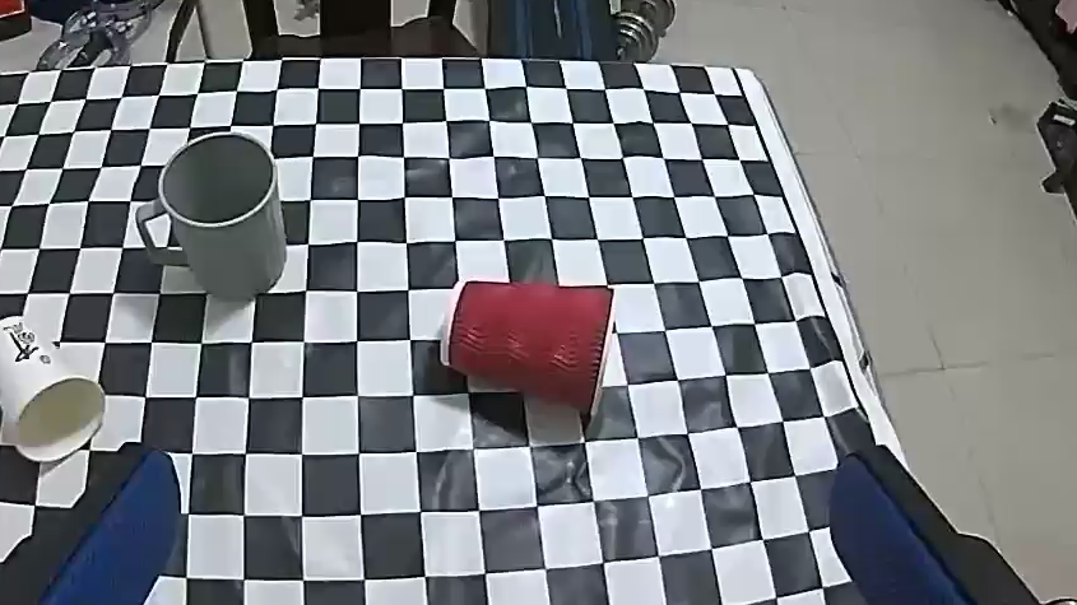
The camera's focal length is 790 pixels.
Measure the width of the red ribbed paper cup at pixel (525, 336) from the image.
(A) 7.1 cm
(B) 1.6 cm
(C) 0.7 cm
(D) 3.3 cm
A
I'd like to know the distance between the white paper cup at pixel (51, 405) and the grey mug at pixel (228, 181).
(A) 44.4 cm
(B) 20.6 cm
B
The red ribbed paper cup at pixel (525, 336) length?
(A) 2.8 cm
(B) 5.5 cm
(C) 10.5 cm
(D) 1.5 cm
C
